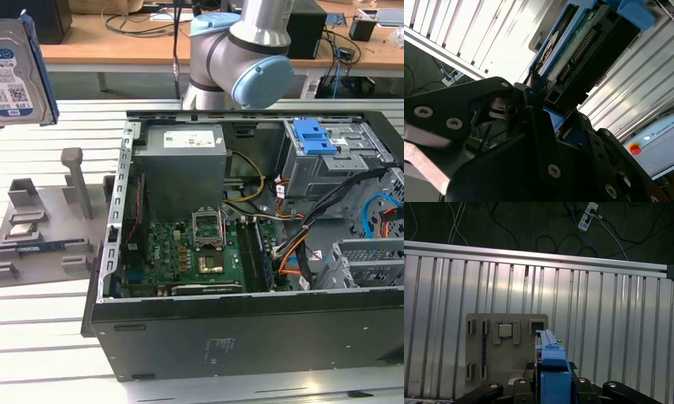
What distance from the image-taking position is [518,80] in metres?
0.456

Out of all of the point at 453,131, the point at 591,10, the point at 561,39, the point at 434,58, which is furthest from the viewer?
the point at 434,58

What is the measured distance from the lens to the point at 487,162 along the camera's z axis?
65mm

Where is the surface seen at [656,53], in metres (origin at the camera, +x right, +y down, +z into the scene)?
(0.286, -0.113, 0.399)

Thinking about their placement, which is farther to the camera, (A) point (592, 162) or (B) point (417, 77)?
(B) point (417, 77)

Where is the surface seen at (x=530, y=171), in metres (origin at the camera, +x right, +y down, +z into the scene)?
(-0.004, 0.030, 0.069)

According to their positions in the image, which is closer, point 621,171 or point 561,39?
point 621,171

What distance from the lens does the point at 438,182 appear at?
63 millimetres

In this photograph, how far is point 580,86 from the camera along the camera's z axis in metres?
0.120

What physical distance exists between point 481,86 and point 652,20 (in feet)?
0.342

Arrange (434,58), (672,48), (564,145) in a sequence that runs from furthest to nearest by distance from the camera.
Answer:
(434,58), (672,48), (564,145)

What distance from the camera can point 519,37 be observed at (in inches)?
15.56

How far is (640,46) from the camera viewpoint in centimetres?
39.3

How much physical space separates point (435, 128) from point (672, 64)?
0.520m

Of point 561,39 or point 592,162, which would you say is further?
point 561,39

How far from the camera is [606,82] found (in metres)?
0.446

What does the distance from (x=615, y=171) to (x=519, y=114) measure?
0.231 ft

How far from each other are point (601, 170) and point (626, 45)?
0.076 metres

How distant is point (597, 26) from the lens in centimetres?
10.2

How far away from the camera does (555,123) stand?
13.3 cm

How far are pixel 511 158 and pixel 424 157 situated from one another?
33mm

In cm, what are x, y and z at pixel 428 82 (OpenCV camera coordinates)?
(-94.6, -14.7, 142.1)
